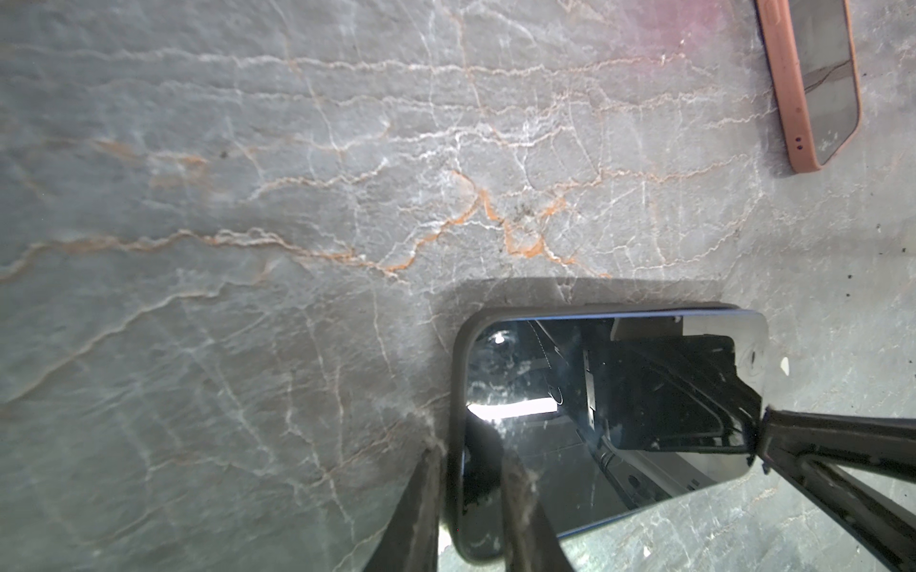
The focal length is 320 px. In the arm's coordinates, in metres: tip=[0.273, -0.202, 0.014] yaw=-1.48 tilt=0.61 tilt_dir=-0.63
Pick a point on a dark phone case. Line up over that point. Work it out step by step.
Dark phone case: at (458, 396)
Where the gripper would land: (464, 465)
Error right in the picture ≈ -0.001 m
Error up in the picture ≈ 0.019 m
Picture right, in the arm's axes = (cos(yaw), sin(yaw)) = (cos(-1.48), sin(-1.48)) = (0.091, -0.996)
Picture up, in the arm's axes = (-sin(yaw), cos(yaw)) = (0.996, 0.091)
Move = error right × picture right + error up × picture up = -0.001 × (0.091, -0.996) + 0.019 × (0.996, 0.091) = (0.019, 0.003) m
Goal = tip + move = (0.273, -0.202) + (0.019, 0.003) = (0.292, -0.199) m
Length of the move = √(0.019² + 0.003²) = 0.019 m
Lined up before the move (within 0.02 m)? 0.019 < 0.02, so yes
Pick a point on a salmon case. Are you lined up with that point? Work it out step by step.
Salmon case: at (787, 81)
Where the gripper would land: (464, 465)
Error right in the picture ≈ 0.187 m
Error up in the picture ≈ 0.151 m
Picture right, in the arm's axes = (cos(yaw), sin(yaw)) = (cos(-1.48), sin(-1.48)) = (0.091, -0.996)
Picture up, in the arm's axes = (-sin(yaw), cos(yaw)) = (0.996, 0.091)
Move = error right × picture right + error up × picture up = 0.187 × (0.091, -0.996) + 0.151 × (0.996, 0.091) = (0.167, -0.173) m
Goal = tip + move = (0.273, -0.202) + (0.167, -0.173) = (0.440, -0.375) m
Length of the move = √(0.167² + (-0.173)²) = 0.240 m
Lined up (within 0.02 m)? 0.240 ≥ 0.02, so no
